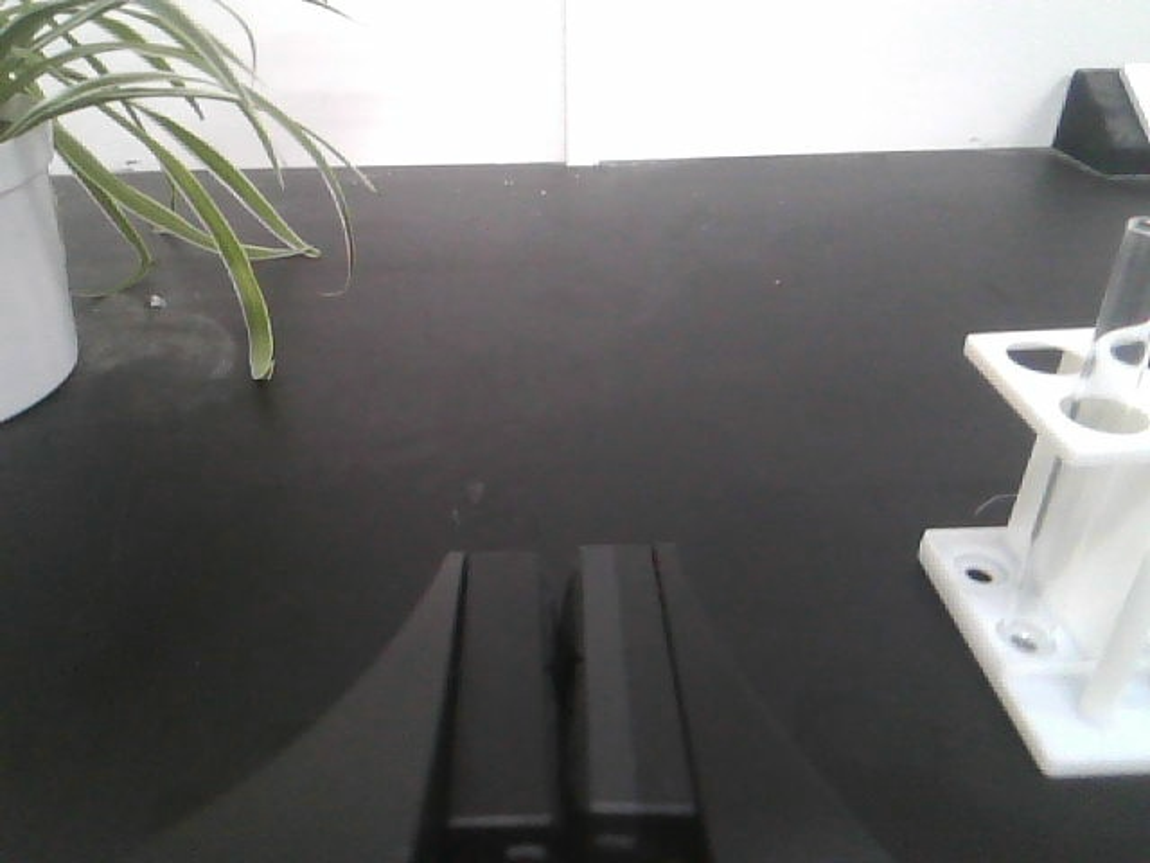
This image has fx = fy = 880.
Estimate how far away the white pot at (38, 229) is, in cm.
43.4
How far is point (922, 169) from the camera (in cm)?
76.2
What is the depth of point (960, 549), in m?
0.328
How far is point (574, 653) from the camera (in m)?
0.096
